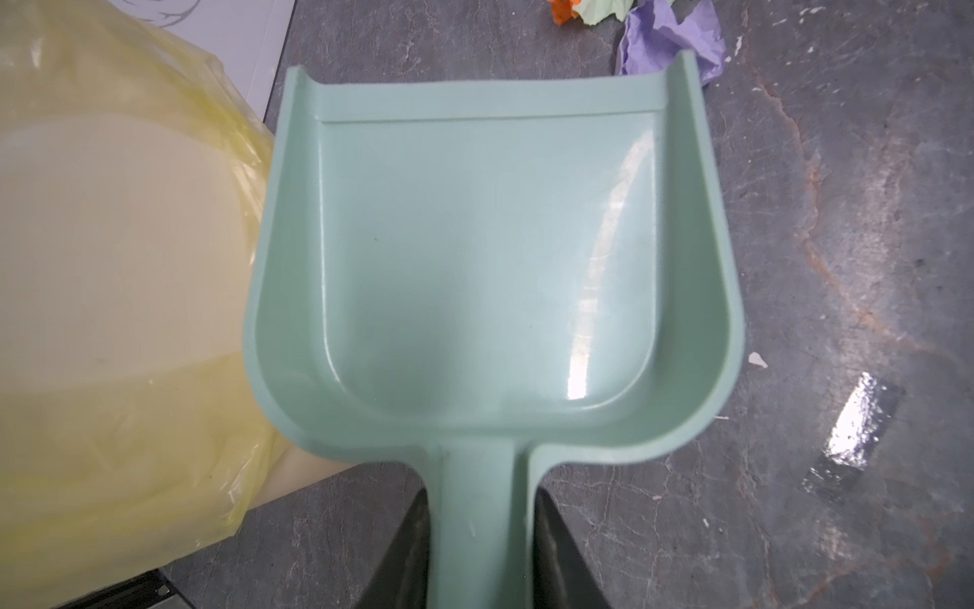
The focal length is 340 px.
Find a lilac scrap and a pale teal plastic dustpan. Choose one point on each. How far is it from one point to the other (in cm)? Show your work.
Lilac scrap: pixel (654, 39), depth: about 26.3 cm
Pale teal plastic dustpan: pixel (495, 318), depth: about 11.9 cm
Offset in the image plane: about 23.7 cm
Depth offset = 26.3 - 11.9 = 14.4 cm
Distance = sqrt(offset in the image plane^2 + depth offset^2) = sqrt(23.7^2 + 14.4^2) = 27.7 cm
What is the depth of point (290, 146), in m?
0.118
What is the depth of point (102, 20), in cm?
10.2
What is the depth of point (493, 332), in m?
0.119
